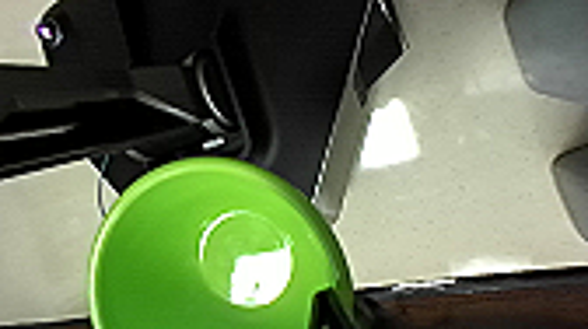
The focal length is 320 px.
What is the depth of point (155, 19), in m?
0.571
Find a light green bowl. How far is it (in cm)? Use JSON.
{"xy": [222, 250], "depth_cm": 19.6}
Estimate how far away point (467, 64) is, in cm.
65.2
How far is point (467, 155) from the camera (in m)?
0.697
